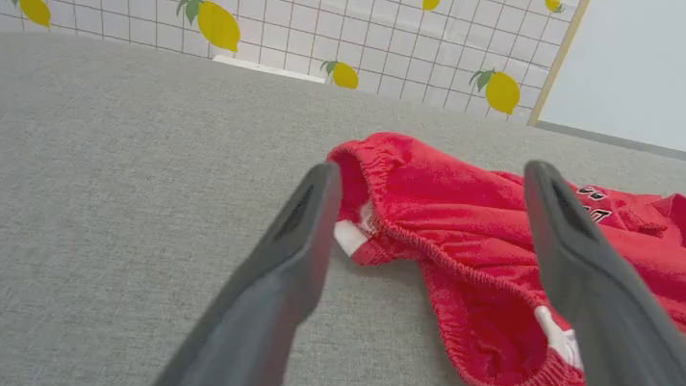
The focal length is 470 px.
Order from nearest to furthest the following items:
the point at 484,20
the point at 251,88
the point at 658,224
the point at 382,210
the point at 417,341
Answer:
the point at 417,341, the point at 382,210, the point at 658,224, the point at 251,88, the point at 484,20

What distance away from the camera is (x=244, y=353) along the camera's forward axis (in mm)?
71

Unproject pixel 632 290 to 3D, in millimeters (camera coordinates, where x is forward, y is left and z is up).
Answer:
(71, -46, -16)

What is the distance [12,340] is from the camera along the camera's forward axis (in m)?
0.21

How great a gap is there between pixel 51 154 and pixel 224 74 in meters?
0.17

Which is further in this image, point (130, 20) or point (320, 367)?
point (130, 20)

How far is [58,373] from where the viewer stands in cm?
20.5

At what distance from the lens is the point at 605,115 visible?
1.12 metres

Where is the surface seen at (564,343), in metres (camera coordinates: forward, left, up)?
(0.204, -0.098, -0.067)

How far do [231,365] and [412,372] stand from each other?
0.17 meters

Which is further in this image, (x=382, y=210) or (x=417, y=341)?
(x=382, y=210)

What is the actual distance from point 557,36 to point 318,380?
886mm

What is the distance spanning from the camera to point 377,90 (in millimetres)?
977

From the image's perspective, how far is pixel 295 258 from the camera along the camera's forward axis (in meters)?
0.09

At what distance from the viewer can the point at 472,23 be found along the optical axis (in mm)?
877

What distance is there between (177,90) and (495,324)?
0.30 meters

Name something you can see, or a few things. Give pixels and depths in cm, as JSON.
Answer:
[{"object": "elastic waistband", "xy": [398, 223], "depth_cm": 25.9}]

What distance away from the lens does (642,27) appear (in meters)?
0.98
